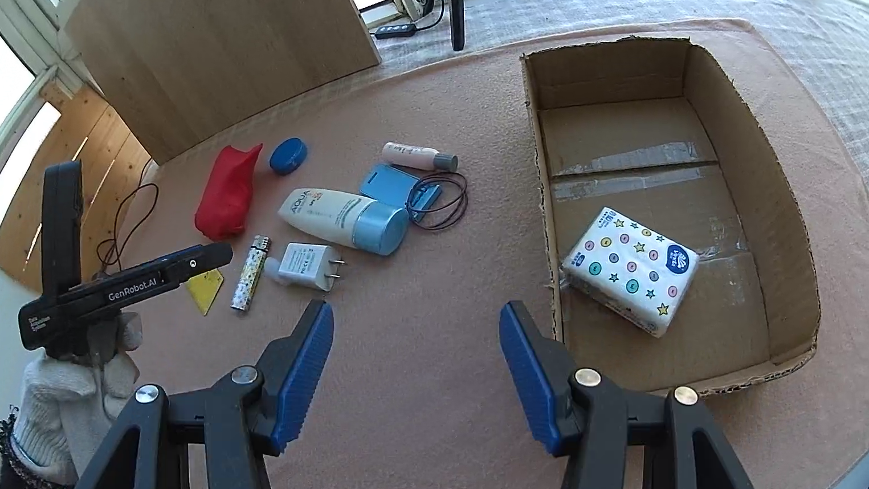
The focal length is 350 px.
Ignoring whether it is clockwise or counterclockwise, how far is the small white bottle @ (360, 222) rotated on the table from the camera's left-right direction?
25 deg.
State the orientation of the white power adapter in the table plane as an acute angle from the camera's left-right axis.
9 deg.
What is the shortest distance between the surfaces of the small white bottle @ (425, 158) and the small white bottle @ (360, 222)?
46 millimetres.
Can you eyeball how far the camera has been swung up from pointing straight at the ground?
32 deg.
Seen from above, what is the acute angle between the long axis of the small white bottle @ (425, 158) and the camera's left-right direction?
24 deg.
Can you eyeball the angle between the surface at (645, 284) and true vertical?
85 deg.
